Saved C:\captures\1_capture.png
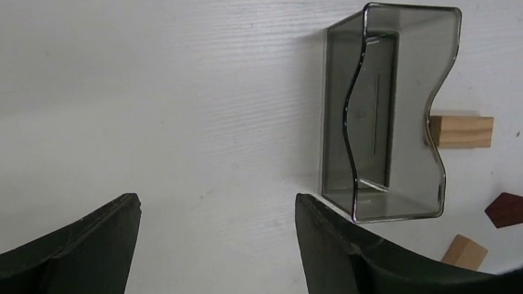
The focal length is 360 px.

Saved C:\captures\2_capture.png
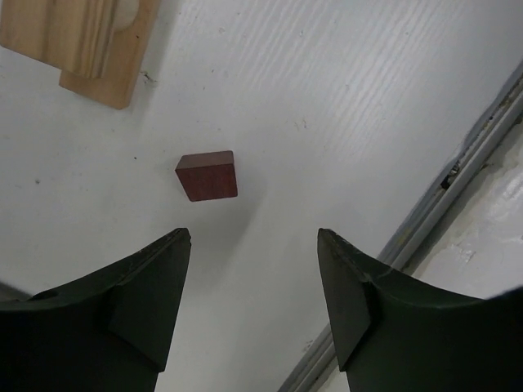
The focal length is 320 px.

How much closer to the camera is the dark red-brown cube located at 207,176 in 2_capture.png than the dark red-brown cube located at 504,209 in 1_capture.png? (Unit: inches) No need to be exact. 8 in
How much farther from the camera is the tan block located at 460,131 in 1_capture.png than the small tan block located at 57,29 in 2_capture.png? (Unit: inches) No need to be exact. 9 in
